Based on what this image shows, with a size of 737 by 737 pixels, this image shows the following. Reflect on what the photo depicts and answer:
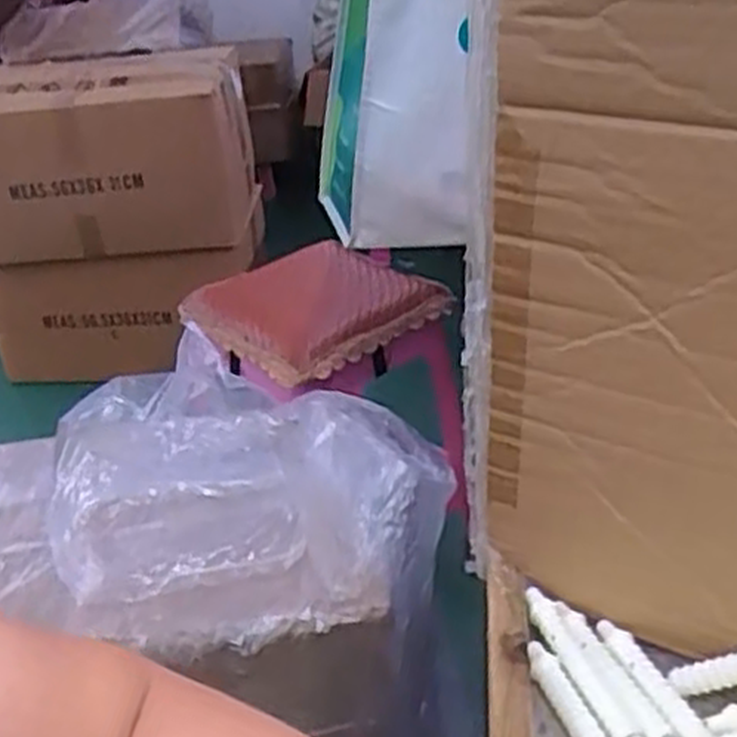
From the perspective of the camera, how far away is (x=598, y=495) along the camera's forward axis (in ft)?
1.61

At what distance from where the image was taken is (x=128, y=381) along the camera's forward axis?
1155mm

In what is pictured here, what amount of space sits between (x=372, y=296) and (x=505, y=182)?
35.78 inches

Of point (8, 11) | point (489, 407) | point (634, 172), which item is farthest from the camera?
point (8, 11)

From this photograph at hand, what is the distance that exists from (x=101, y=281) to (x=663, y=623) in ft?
5.30

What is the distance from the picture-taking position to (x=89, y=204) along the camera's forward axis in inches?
71.47

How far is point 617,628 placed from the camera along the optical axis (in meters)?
0.53

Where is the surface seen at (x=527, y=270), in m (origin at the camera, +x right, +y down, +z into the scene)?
(0.073, -0.046, 0.440)

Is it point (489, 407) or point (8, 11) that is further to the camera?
point (8, 11)

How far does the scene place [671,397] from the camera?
43.9cm

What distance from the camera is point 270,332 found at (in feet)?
4.26

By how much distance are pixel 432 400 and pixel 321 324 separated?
187mm

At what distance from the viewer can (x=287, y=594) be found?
2.854 feet

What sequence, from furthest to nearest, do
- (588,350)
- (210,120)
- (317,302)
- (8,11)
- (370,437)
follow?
(8,11) > (210,120) > (317,302) > (370,437) > (588,350)

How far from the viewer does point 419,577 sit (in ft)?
2.95

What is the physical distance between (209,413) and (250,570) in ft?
0.68

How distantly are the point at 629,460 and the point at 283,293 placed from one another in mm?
946

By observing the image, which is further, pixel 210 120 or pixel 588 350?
pixel 210 120

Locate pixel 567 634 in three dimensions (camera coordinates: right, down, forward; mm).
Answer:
(106, 142, 522)

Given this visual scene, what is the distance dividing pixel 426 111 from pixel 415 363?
617 mm

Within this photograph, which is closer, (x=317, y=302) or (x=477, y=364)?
(x=477, y=364)

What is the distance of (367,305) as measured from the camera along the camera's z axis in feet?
4.26

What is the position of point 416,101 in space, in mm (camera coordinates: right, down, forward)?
(36, -202, 707)
